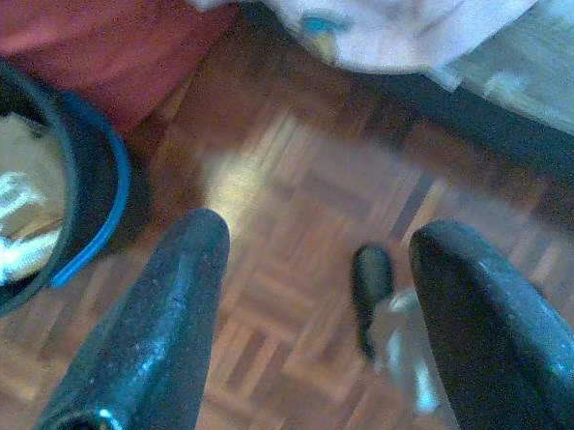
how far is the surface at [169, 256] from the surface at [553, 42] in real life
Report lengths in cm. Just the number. 38.3
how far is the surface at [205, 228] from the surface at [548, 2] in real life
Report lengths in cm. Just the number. 33.7
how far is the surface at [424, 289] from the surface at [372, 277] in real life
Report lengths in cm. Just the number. 55.0
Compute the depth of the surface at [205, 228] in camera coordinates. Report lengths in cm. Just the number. 9.0
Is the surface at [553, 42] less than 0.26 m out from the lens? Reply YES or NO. NO
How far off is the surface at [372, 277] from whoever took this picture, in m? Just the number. 0.629
